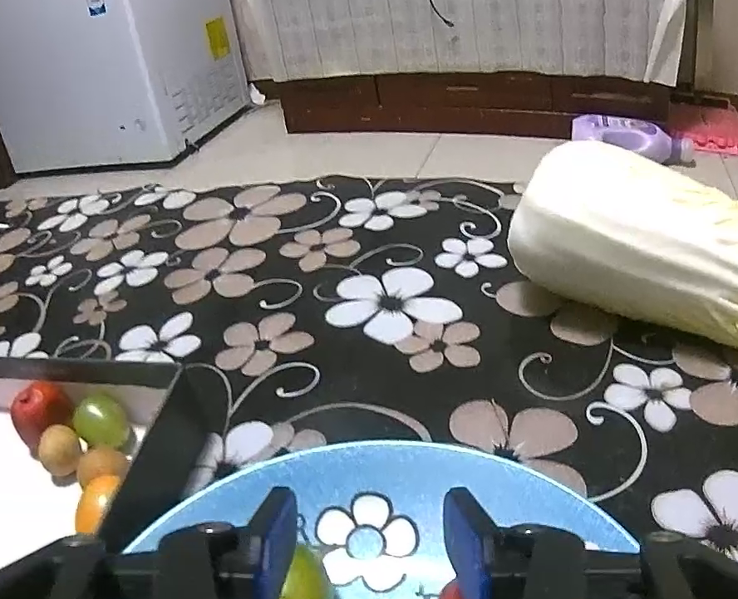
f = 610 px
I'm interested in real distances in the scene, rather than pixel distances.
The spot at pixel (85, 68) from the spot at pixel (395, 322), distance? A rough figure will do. Just about 72 inches.
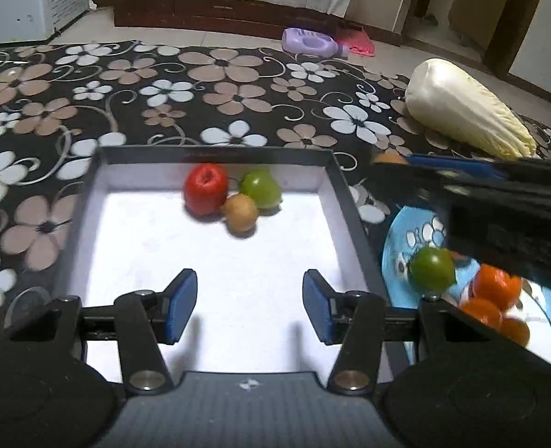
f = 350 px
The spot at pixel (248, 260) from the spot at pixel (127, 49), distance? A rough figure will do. Just about 14 inches.
